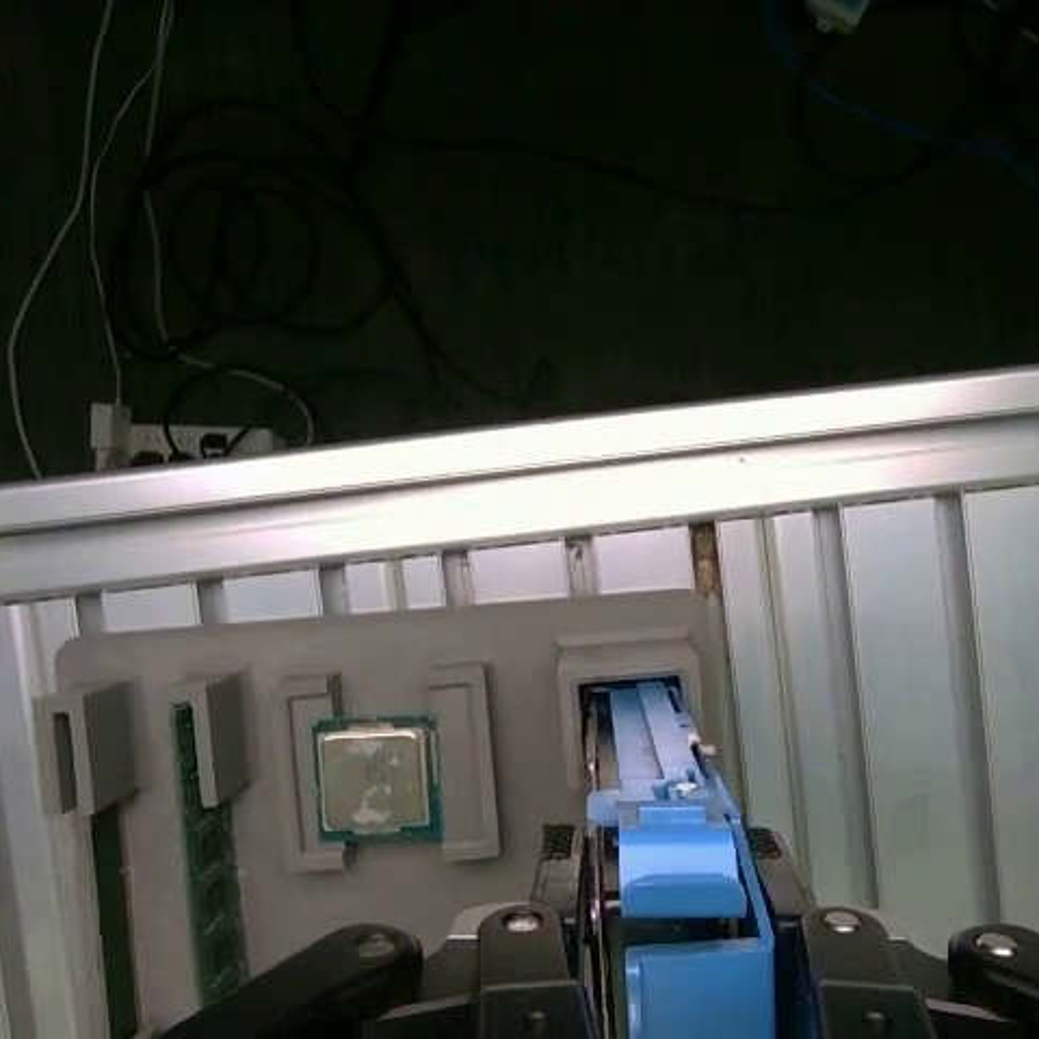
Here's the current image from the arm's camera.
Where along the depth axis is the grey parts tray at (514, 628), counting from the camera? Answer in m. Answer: 0.268
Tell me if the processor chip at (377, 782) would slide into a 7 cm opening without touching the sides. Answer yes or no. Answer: Yes.
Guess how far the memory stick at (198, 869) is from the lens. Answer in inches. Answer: 9.8
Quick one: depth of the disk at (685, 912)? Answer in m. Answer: 0.116
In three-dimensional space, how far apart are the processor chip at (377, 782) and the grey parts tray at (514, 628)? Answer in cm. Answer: 6.1
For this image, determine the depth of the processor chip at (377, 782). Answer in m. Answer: 0.256
